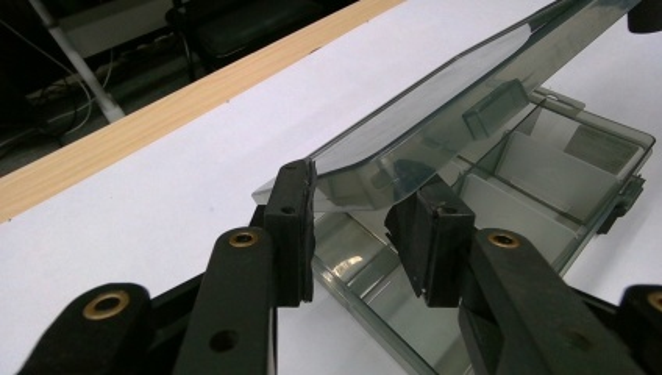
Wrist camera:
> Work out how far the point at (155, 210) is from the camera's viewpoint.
25.5 cm
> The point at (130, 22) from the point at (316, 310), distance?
160.0 cm
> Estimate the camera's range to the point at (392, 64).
35.0 cm
